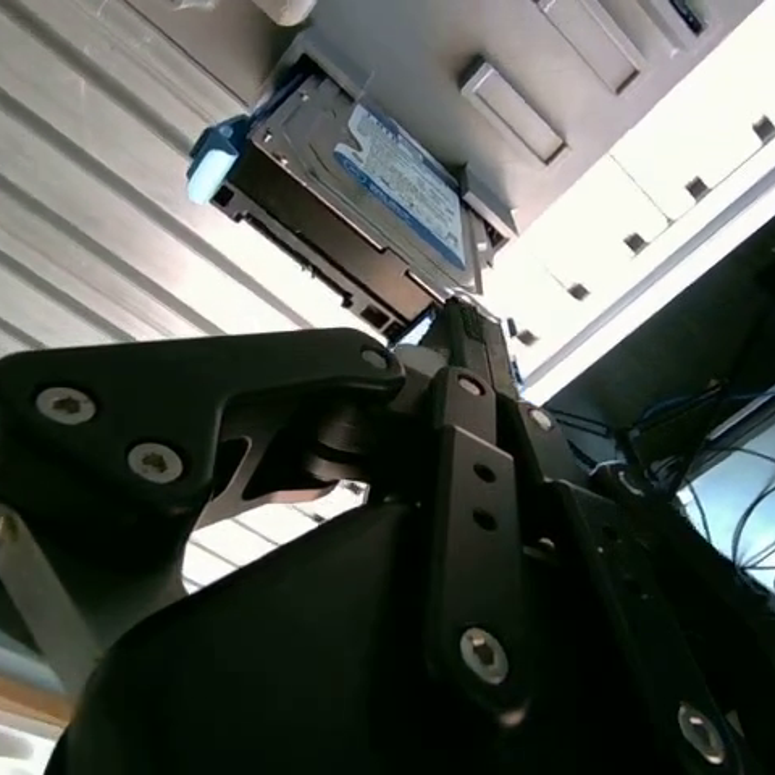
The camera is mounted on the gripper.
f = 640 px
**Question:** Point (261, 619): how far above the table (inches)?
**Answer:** 11.2

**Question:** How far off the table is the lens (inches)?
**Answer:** 12.8

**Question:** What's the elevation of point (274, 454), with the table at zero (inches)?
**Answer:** 9.6

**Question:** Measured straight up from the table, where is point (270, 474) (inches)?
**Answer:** 9.6

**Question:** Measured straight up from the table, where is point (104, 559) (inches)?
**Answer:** 10.9

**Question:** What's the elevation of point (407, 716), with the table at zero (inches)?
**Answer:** 11.4

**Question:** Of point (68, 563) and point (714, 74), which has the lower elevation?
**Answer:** point (714, 74)

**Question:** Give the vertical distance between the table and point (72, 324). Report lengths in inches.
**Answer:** 0.0

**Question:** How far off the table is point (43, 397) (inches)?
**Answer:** 10.4

